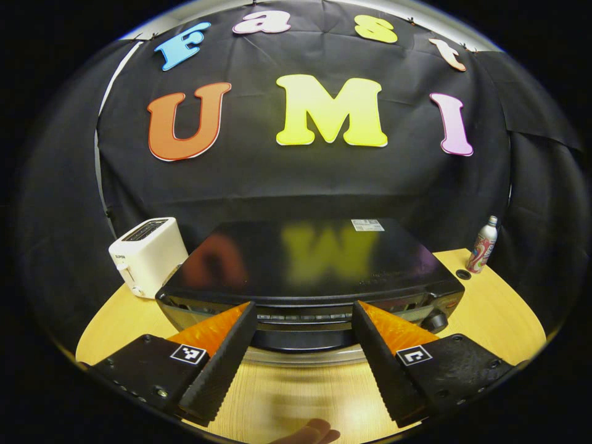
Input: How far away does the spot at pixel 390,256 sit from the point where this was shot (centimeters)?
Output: 20.3 cm
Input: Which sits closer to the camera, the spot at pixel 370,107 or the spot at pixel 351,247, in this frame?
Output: the spot at pixel 351,247
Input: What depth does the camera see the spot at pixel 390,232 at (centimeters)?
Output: 26.2 cm
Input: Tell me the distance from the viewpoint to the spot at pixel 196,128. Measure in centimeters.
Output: 47.6 cm
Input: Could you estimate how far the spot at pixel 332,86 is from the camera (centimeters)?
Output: 45.2 cm
